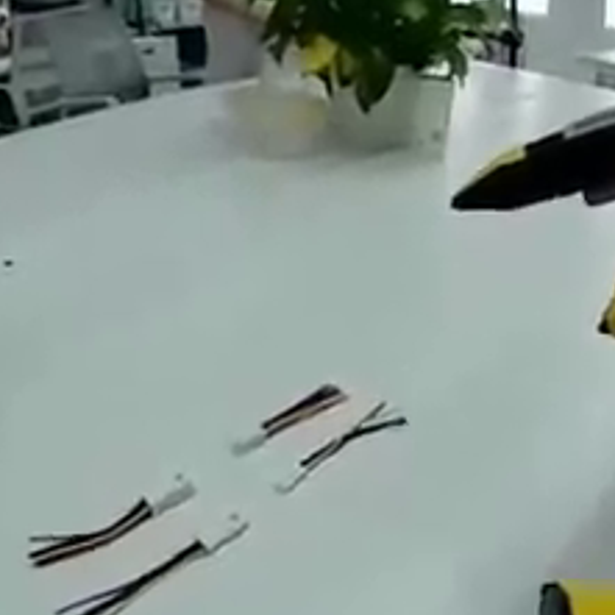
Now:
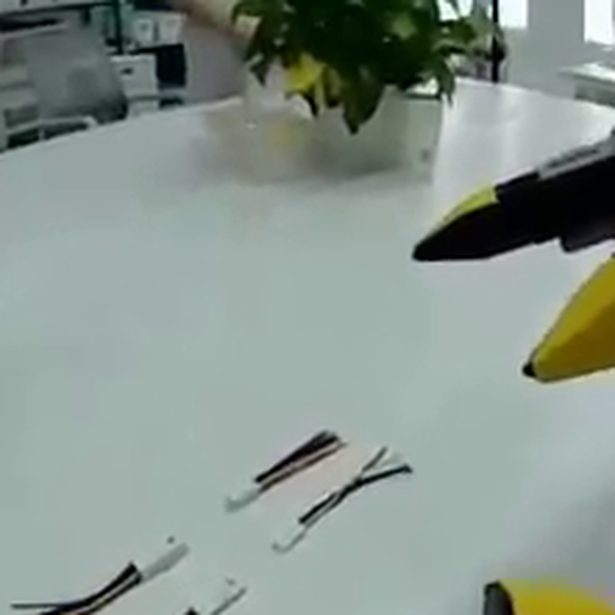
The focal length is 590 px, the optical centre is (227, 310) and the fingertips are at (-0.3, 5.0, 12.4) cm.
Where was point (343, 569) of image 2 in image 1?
[345, 512]
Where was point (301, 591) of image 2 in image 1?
[304, 530]
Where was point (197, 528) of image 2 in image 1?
[203, 468]
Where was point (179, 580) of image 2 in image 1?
[186, 515]
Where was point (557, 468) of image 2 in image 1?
[556, 430]
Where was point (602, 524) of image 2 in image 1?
[600, 491]
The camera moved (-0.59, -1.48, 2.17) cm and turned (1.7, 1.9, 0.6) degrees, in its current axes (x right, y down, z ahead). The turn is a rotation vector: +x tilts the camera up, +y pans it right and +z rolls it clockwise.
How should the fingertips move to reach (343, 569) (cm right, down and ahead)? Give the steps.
Same point in image 1: (345, 512)
Lens distortion: too large to triangulate
Estimated depth ≈ 25.8 cm
Right of the camera ≈ 5.6 cm
Down from the camera ≈ 12.3 cm
Offset = (right, down, depth) - fingertips = (5.6, 12.3, 25.8) - (-0.3, 5.0, 12.4) = (5.9, 7.3, 13.4) cm
Between the fingers? no
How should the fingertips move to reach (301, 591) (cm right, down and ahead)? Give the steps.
Same point in image 1: (304, 530)
Lens distortion: too large to triangulate
Estimated depth ≈ 24.9 cm
Right of the camera ≈ 3.5 cm
Down from the camera ≈ 13.0 cm
Offset = (right, down, depth) - fingertips = (3.5, 13.0, 24.9) - (-0.3, 5.0, 12.4) = (3.8, 8.0, 12.5) cm
Between the fingers? no
